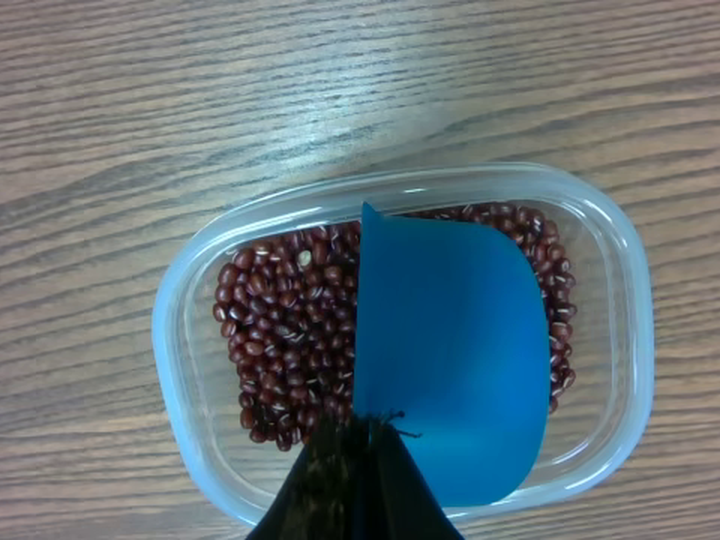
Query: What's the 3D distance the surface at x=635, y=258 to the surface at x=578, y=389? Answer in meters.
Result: Approximately 0.110 meters
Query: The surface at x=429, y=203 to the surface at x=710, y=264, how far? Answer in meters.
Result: Approximately 0.162 meters
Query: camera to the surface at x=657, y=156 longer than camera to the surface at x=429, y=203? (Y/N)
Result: Y
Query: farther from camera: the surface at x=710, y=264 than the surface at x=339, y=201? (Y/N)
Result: Y
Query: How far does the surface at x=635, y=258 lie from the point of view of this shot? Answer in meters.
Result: Approximately 0.147 meters
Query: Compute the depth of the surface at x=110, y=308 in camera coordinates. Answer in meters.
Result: Approximately 0.227 meters
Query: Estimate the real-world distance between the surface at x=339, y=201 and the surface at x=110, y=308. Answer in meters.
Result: Approximately 0.142 meters
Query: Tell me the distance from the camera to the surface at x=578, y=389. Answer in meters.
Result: Approximately 0.236 meters
